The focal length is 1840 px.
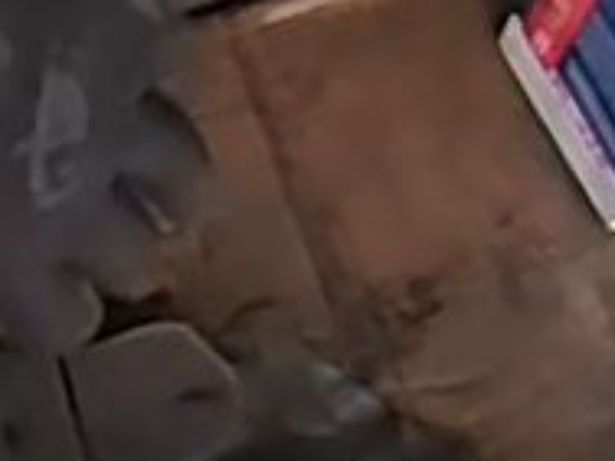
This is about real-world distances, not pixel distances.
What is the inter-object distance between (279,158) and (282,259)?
0.034 meters

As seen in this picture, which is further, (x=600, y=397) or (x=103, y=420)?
(x=600, y=397)

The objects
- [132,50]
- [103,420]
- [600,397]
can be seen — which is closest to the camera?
[132,50]

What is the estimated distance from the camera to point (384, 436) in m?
0.559

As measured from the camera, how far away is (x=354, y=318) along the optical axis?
576mm

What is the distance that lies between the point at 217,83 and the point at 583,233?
0.415ft

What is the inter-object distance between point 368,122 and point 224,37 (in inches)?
2.13

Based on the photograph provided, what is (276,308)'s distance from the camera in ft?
1.878

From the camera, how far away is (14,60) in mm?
429

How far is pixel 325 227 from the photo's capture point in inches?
23.00

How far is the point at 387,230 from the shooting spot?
23.14 inches

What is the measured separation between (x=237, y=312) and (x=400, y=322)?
51 millimetres

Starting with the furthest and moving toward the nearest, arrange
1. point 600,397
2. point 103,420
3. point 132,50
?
1. point 600,397
2. point 103,420
3. point 132,50

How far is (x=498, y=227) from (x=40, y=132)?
8.05 inches

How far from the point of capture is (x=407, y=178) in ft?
1.955

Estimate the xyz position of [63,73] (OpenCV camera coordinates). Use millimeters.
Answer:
(-58, -38, 437)

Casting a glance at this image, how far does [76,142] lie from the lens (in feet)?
1.444

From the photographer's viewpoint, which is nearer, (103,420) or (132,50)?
(132,50)

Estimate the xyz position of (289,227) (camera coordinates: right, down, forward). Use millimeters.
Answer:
(-6, -1, 581)

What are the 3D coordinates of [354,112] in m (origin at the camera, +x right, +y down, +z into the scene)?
(0.015, -0.038, 0.599)

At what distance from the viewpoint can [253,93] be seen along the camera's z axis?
0.591 m

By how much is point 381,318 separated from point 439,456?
0.162ft

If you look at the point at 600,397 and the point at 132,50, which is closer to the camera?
the point at 132,50
